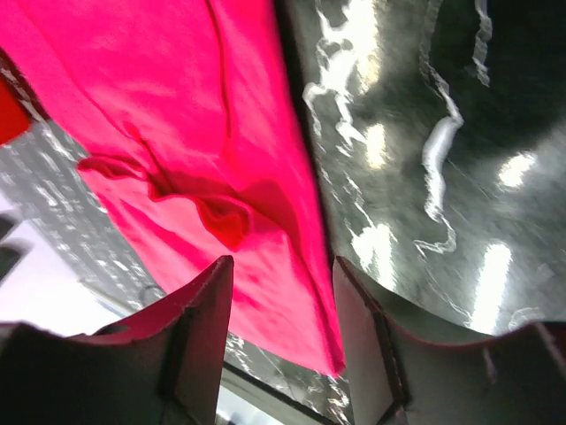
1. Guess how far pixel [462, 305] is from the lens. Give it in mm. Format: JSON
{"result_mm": 182}
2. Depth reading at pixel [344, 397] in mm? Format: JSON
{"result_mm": 370}
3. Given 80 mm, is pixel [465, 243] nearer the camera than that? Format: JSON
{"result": false}
